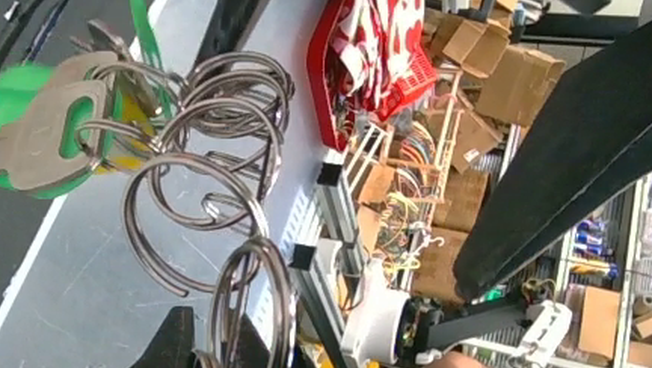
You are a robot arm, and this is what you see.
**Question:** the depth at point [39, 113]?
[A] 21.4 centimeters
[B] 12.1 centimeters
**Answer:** B

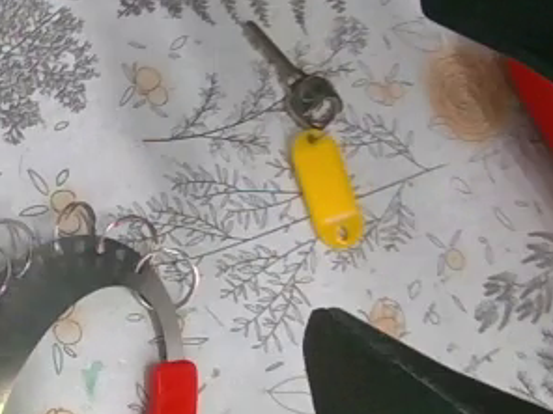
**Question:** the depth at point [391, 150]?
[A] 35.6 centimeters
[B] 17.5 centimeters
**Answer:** A

